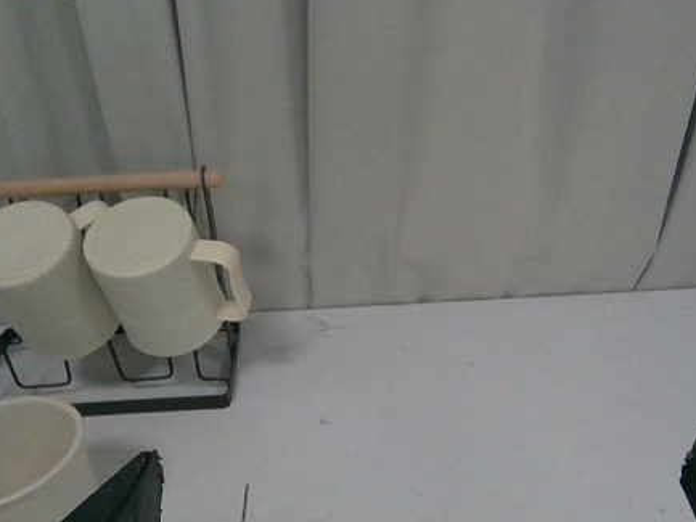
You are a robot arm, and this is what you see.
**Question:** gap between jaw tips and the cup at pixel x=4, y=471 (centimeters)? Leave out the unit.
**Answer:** 37.2

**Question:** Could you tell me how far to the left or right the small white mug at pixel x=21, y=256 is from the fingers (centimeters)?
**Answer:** left 21.6

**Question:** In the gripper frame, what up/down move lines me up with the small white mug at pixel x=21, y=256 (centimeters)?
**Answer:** down 10.4

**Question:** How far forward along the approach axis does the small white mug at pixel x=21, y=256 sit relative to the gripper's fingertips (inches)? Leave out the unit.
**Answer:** 11.6

